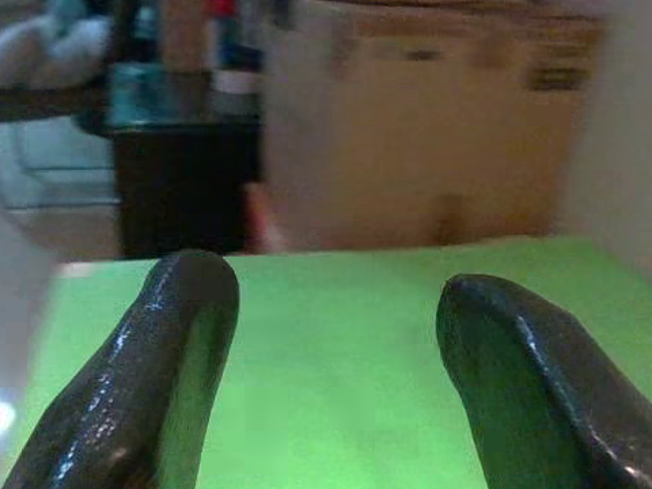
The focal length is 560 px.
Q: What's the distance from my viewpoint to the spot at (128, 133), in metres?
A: Around 0.885 metres.
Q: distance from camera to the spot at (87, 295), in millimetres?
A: The spot at (87, 295) sits about 485 millimetres away.
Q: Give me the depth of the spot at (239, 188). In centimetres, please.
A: 99.1 centimetres from the camera.
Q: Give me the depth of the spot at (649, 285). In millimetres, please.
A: Roughly 620 millimetres from the viewpoint.
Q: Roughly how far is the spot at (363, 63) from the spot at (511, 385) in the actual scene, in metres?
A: I'd say 0.524 metres.
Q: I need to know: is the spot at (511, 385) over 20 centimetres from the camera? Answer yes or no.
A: no
